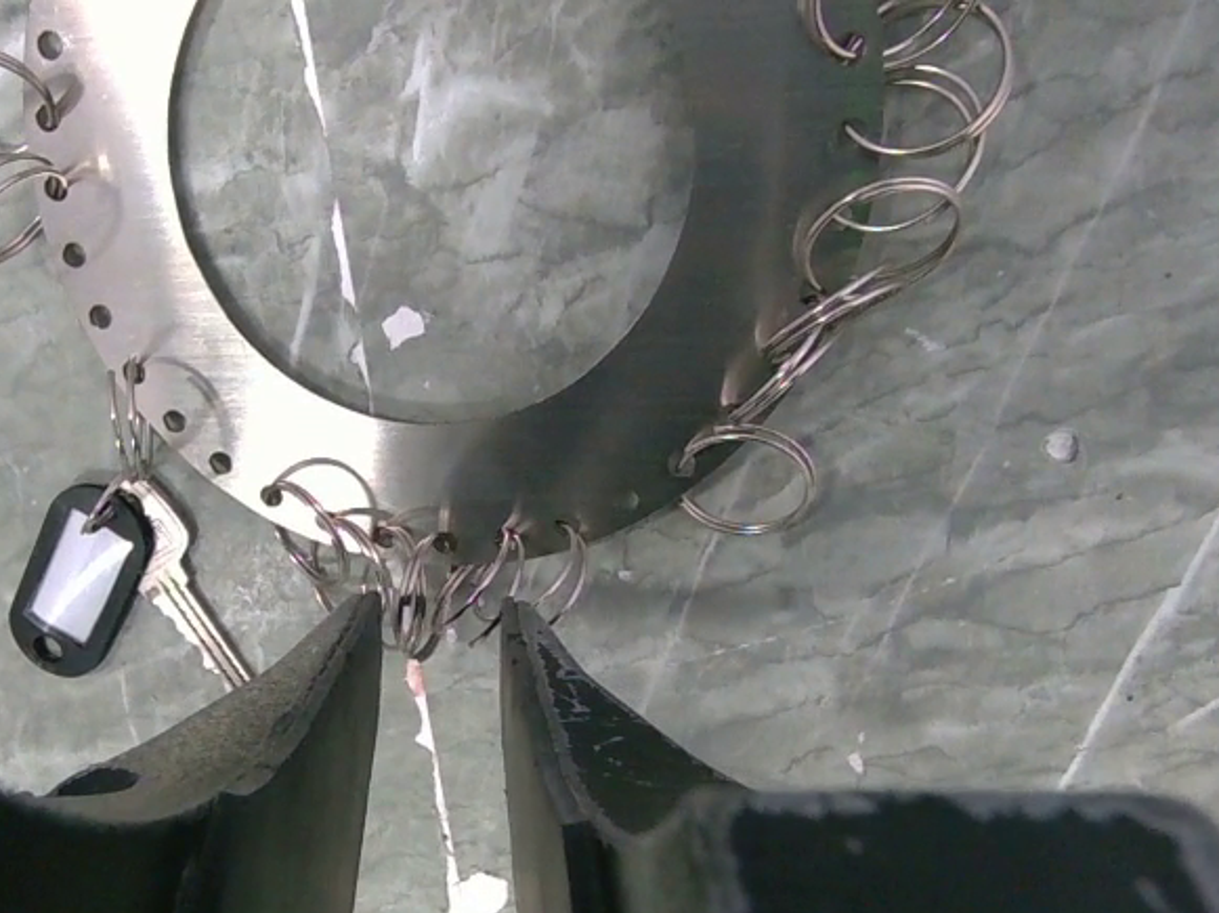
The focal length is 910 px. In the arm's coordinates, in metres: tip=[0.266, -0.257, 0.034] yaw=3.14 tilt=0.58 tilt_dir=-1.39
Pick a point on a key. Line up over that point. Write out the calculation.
Key: pixel (166, 586)
Spot straight below the gripper: (458, 565)
Error right in the image ~ -0.061 m
Error up in the image ~ -0.009 m
Image right, in the arm's axes = (cos(yaw), sin(yaw)) = (cos(3.14), sin(3.14)) = (-1.000, 0.002)
Image up, in the arm's axes = (-sin(yaw), cos(yaw)) = (-0.002, -1.000)
Move = error right * image right + error up * image up = -0.061 * (-1.000, 0.002) + (-0.009) * (-0.002, -1.000) = (0.061, 0.009) m
Goal = tip + move = (0.266, -0.257) + (0.061, 0.009) = (0.327, -0.248) m
Distance to move = sqrt(0.061**2 + 0.009**2) = 0.062 m
Already lined up (within 0.02 m)? 0.062 >= 0.02, so no
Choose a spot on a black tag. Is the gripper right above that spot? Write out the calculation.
Black tag: pixel (87, 565)
Spot straight below the gripper: (458, 565)
Error right in the image ~ -0.076 m
Error up in the image ~ -0.005 m
Image right, in the arm's axes = (cos(yaw), sin(yaw)) = (cos(3.14), sin(3.14)) = (-1.000, 0.002)
Image up, in the arm's axes = (-sin(yaw), cos(yaw)) = (-0.002, -1.000)
Move = error right * image right + error up * image up = -0.076 * (-1.000, 0.002) + (-0.005) * (-0.002, -1.000) = (0.076, 0.005) m
Goal = tip + move = (0.266, -0.257) + (0.076, 0.005) = (0.342, -0.252) m
Distance to move = sqrt(0.076**2 + 0.005**2) = 0.076 m
Lined up (within 0.02 m)? 0.076 >= 0.02, so no
